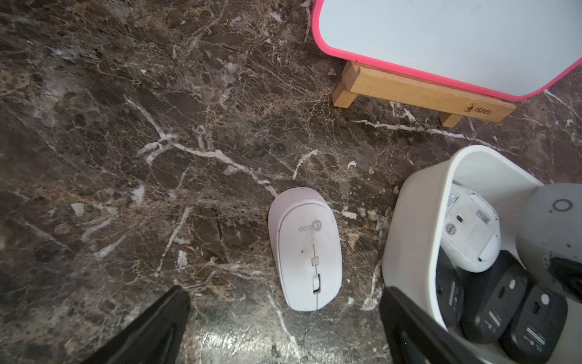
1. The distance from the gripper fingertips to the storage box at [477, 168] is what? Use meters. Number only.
0.228
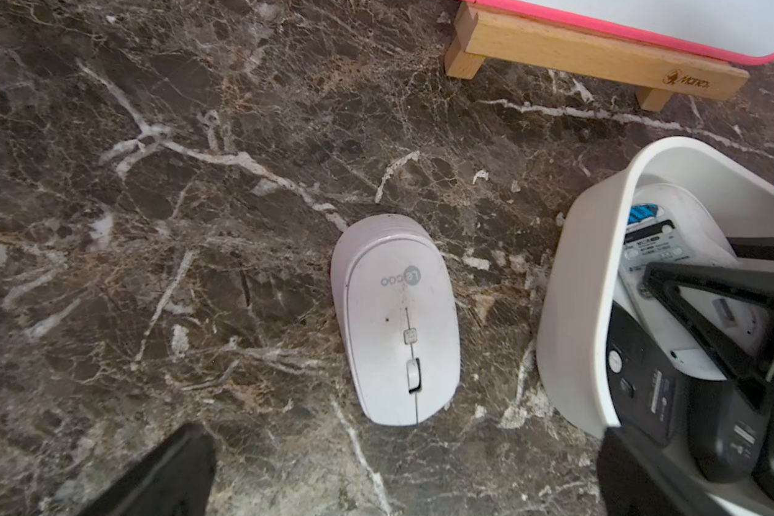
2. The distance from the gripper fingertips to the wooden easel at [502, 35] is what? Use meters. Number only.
0.184
